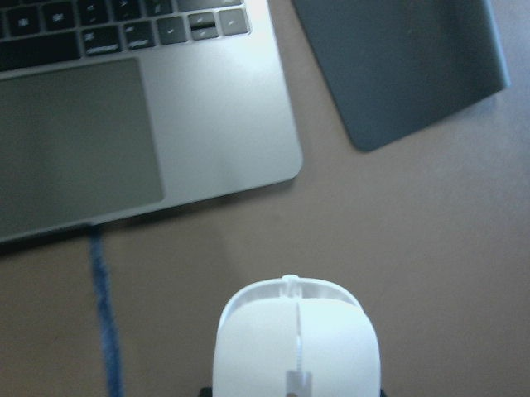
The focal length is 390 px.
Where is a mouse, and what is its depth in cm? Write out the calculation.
Pixel: (296, 337)
Endpoints: (216, 335), (376, 335)
Span in pixels = 376 - 216 = 160 px
True span ≈ 6.0 cm
Distance from the camera = focal length × true span / span in pixels = 390 × 6.0 / 160 = 14.6 cm
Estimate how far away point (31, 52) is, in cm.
21.9
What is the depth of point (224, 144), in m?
0.235
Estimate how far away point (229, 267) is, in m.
0.232
